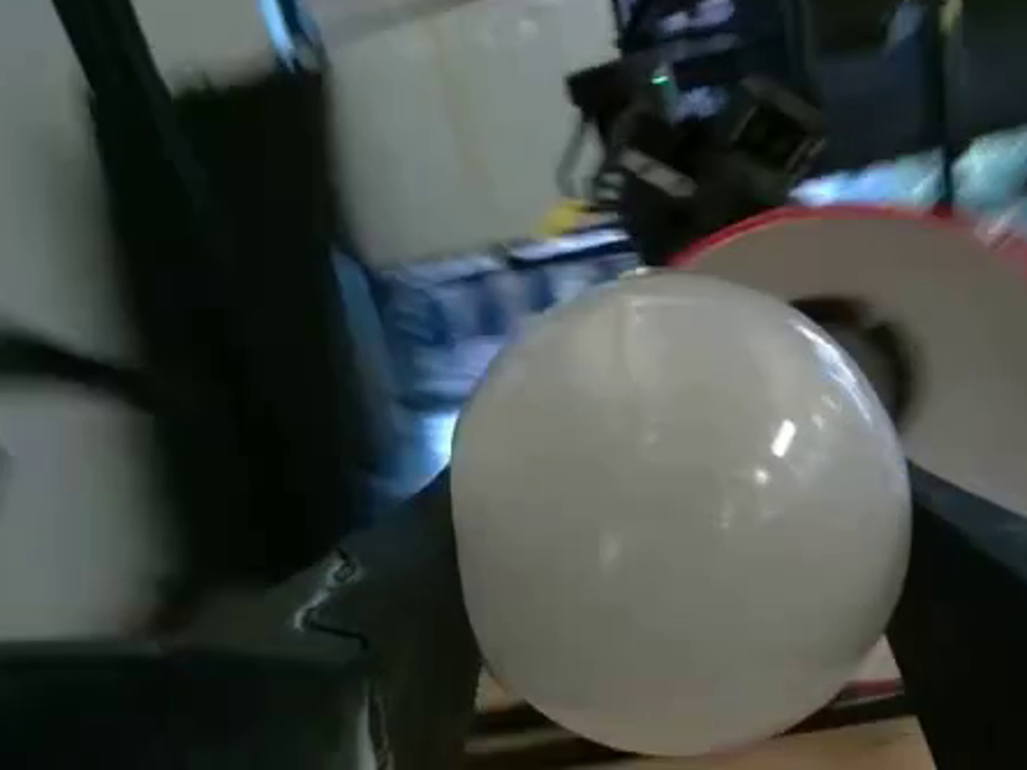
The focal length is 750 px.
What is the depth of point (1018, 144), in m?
3.083
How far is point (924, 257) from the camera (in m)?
0.169
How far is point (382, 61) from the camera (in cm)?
272.1
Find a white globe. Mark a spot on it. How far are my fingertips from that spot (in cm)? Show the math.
Where the fingertips would meet: at (685, 482), depth ≈ 10.9 cm
White globe: at (678, 470), depth ≈ 7.9 cm
Forward = object depth − fingertip depth = 7.9 − 10.9 = -3.0 cm
Right of the fingertips ≈ -0.4 cm
Down from the fingertips ≈ -0.6 cm
Distance = √(forward² + right² + down²) = √((-3.0)² + (-0.4)² + (-0.6)²) = 3.1 cm
